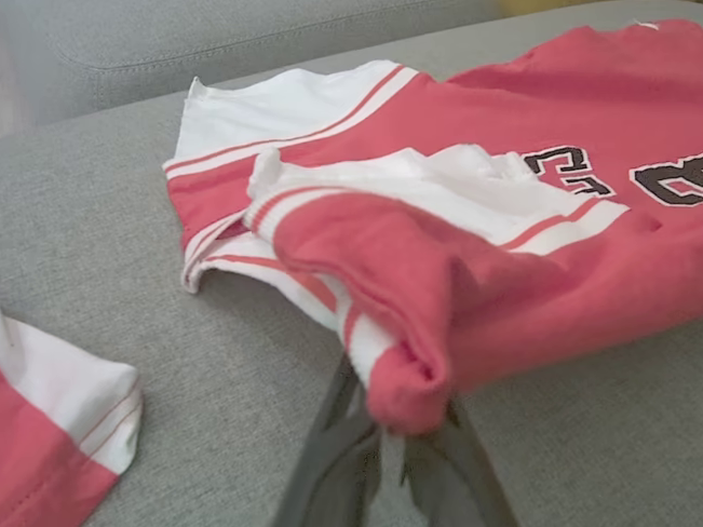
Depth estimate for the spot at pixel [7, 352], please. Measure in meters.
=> 0.191 m
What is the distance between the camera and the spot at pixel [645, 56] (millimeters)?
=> 320 mm
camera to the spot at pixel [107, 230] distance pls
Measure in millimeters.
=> 254 mm
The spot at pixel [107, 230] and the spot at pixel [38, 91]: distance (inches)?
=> 17.8 in
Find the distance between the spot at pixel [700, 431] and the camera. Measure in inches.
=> 7.2 in
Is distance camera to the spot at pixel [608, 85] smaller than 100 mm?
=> no
